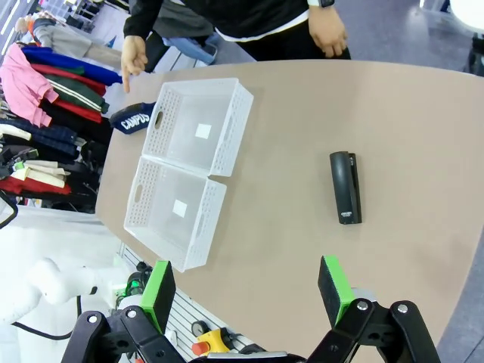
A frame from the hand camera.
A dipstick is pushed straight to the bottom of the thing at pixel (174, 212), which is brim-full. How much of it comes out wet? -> 7.1 centimetres.
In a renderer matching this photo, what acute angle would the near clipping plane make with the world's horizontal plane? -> 39 degrees.
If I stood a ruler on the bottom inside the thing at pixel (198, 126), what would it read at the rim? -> 7.1 centimetres.
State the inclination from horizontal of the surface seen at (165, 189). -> 1 degree.
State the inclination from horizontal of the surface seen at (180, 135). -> 1 degree.
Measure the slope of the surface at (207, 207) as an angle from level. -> 81 degrees.
